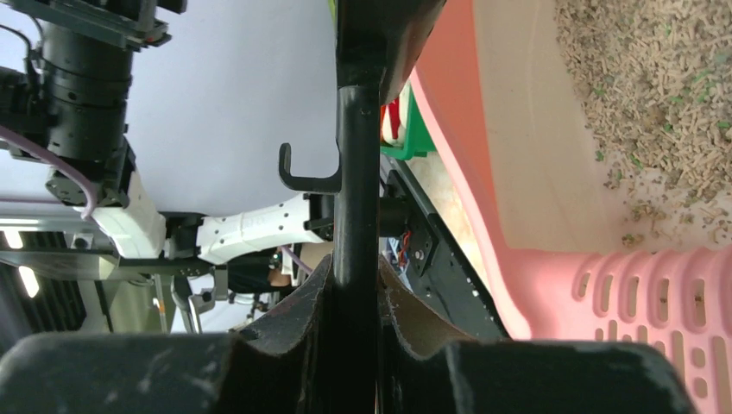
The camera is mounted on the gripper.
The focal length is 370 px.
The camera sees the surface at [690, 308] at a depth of 13.4 cm.
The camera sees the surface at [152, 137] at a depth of 70.5 cm.
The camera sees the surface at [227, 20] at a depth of 62.6 cm.
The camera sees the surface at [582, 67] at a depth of 27.1 cm.
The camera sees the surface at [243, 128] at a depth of 74.0 cm.
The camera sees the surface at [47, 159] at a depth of 31.1 cm.
